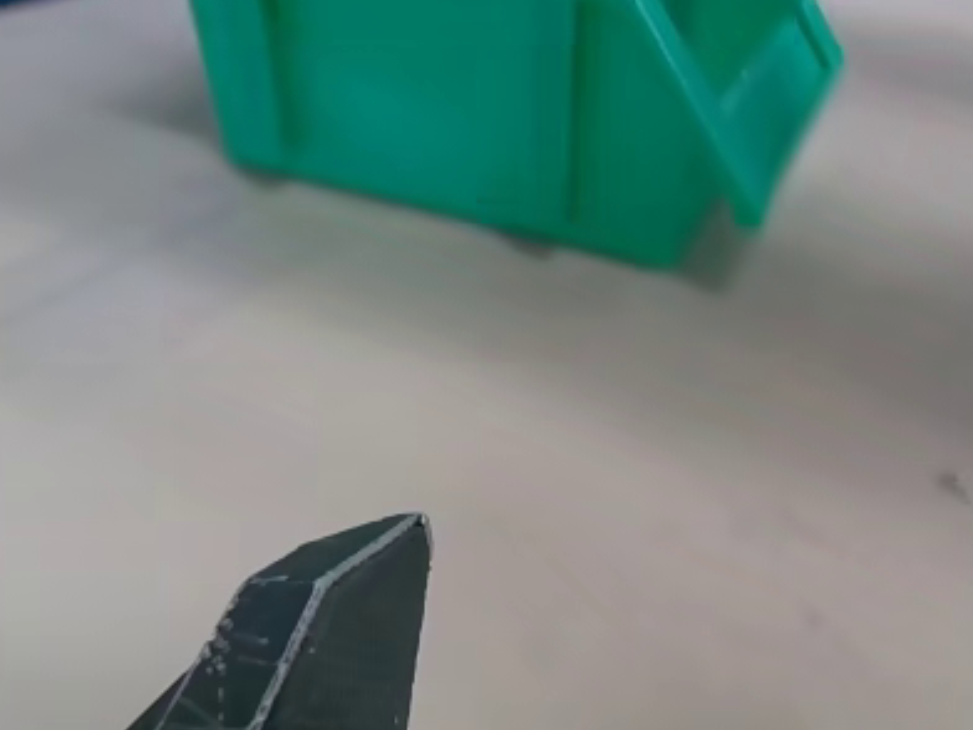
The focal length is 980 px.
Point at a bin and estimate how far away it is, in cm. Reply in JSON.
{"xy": [512, 60], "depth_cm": 23.8}
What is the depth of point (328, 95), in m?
0.270
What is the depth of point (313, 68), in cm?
26.5
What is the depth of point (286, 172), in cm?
29.7
